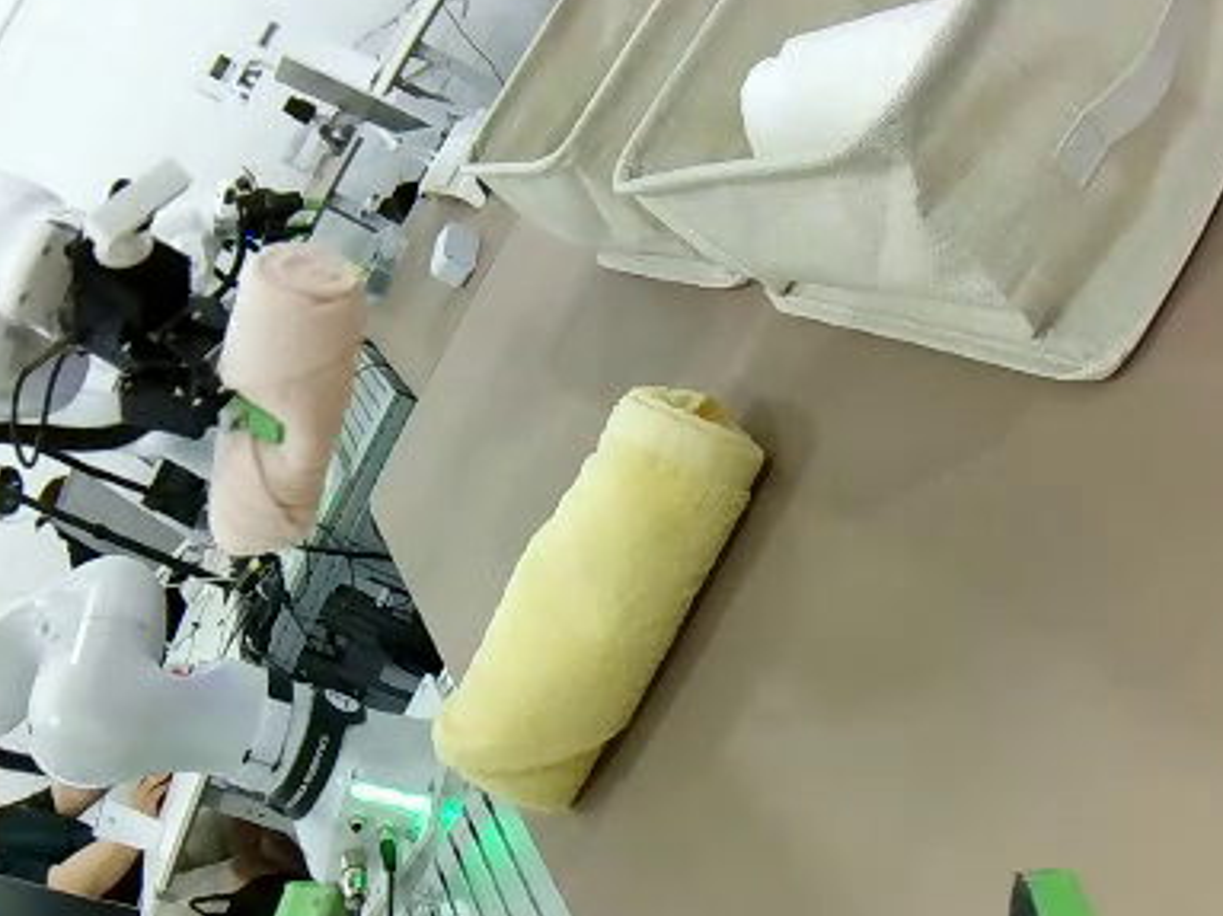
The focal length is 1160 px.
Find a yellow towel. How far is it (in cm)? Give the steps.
Location: (601, 592)
Edges: (522, 552), (675, 638)
Size in the image = sqrt((675 - 522)^2 + (638 - 552)^2) = 176 px
Physical size: about 8.7 cm
Distance = focal length * physical size / size in the image = 1160 * 8.7 / 176 = 57.3 cm
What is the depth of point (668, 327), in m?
0.74
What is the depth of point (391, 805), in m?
1.03
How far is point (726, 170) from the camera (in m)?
0.42
